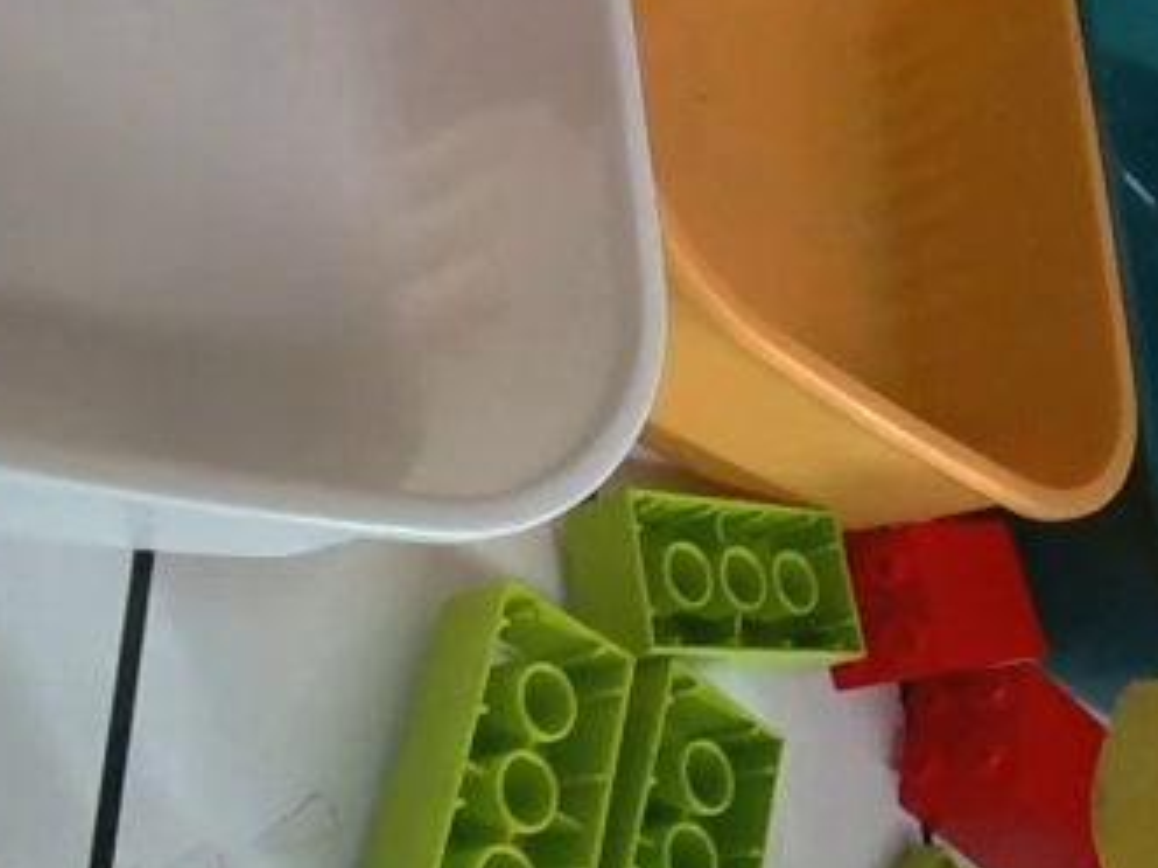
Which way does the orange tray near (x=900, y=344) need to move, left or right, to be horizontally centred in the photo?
left
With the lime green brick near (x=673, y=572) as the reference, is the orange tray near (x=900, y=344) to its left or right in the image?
right
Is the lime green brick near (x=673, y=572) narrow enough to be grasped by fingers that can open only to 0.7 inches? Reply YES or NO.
NO
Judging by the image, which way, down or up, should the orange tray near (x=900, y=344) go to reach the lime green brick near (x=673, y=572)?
down
